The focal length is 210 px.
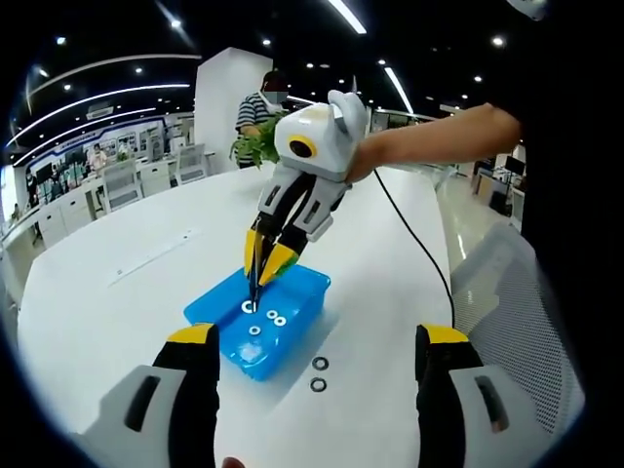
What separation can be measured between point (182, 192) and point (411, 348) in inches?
39.20

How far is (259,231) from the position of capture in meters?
0.20

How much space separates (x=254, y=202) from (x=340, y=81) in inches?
196.93

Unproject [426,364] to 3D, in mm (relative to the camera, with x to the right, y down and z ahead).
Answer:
(48, 56, 68)

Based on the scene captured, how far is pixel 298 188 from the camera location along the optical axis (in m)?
0.23

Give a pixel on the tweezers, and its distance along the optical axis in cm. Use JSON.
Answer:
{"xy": [253, 283], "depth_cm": 20.0}

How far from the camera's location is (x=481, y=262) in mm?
314

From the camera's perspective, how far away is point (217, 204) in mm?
664

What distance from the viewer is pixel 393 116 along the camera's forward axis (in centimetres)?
523.3

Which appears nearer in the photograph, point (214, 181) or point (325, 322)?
point (325, 322)

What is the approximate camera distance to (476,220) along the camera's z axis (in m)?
2.99

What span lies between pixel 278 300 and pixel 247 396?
6.18 inches

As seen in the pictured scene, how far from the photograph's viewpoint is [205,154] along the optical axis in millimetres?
2457

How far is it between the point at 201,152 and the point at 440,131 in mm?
2980

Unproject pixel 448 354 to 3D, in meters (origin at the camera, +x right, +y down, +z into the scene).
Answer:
(0.059, 0.053, 0.067)

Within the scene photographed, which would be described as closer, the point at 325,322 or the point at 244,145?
the point at 325,322

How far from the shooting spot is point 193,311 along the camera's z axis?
210 millimetres

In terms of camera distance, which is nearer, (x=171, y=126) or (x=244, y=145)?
(x=244, y=145)
